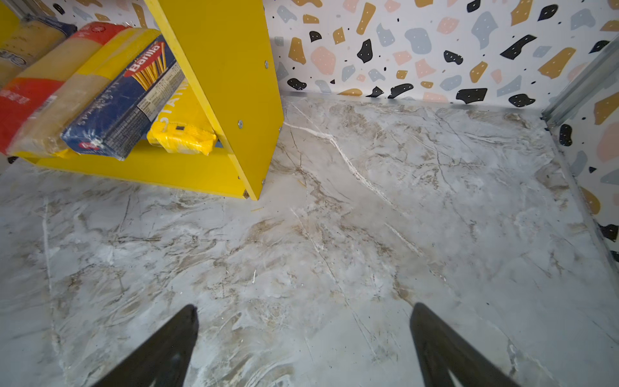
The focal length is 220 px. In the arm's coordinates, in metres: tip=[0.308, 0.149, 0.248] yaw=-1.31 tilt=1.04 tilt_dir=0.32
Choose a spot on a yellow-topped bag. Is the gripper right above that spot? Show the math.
Yellow-topped bag: pixel (181, 129)
Spot straight below the gripper: (321, 331)
Offset right in the picture ≈ -0.140 m
Offset up in the picture ≈ 0.177 m
Picture right, in the arm's axes = (cos(yaw), sin(yaw)) = (cos(-1.31), sin(-1.31)) = (0.258, -0.966)
Picture up, in the arm's axes = (-sin(yaw), cos(yaw)) = (0.966, 0.258)
Move = offset right * picture right + offset up * picture up = -0.140 * (0.258, -0.966) + 0.177 * (0.966, 0.258) = (0.135, 0.181) m
New position = tip + move = (0.308, 0.149) + (0.135, 0.181) = (0.443, 0.330) m
Length of the move = sqrt(0.135^2 + 0.181^2) = 0.226 m
Lined up (within 0.02 m)? 0.226 >= 0.02, so no
